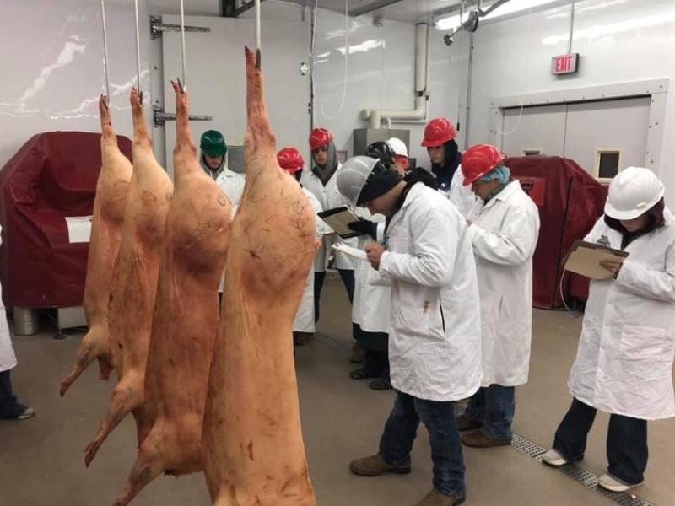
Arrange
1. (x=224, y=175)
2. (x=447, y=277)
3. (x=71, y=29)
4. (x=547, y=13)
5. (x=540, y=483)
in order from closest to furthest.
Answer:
(x=447, y=277), (x=540, y=483), (x=224, y=175), (x=71, y=29), (x=547, y=13)

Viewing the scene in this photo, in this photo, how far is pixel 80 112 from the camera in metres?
4.60

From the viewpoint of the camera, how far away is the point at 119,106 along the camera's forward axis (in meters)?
4.73

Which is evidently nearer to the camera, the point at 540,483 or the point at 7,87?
the point at 540,483

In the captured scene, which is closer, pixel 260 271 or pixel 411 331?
pixel 260 271

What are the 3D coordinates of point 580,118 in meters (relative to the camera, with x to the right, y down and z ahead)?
(2.34, -1.29, 5.46)

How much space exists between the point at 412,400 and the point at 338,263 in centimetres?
185

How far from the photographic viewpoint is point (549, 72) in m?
5.65

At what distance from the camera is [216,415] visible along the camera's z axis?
0.83 m

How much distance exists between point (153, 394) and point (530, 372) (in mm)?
3047

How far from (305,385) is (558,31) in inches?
172

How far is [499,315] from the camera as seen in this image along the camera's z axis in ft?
8.31

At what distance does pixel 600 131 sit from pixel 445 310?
4163 millimetres

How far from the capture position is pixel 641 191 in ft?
6.43

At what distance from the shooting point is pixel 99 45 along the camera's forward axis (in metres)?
4.60

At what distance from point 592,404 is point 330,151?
247cm

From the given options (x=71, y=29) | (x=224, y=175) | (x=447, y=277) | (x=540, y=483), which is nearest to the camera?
(x=447, y=277)

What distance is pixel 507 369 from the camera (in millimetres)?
2532

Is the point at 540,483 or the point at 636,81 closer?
the point at 540,483

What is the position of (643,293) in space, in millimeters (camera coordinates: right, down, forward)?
(1093, 143, 2028)

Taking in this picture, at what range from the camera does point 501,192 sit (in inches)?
98.3

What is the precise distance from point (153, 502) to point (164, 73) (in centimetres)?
379

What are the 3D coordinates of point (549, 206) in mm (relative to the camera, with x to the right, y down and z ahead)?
(1871, -413, 5000)
